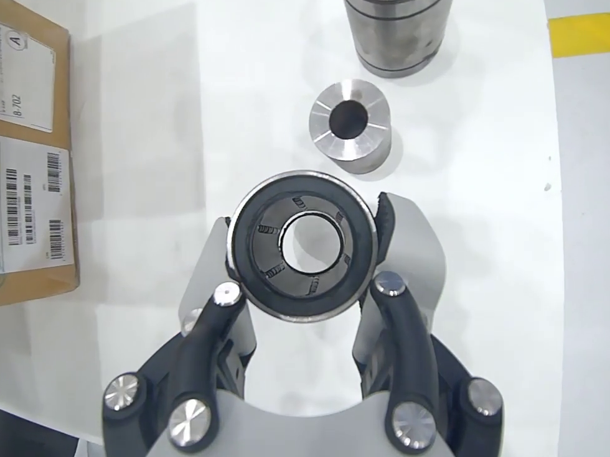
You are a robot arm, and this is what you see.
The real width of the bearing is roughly 48 mm.
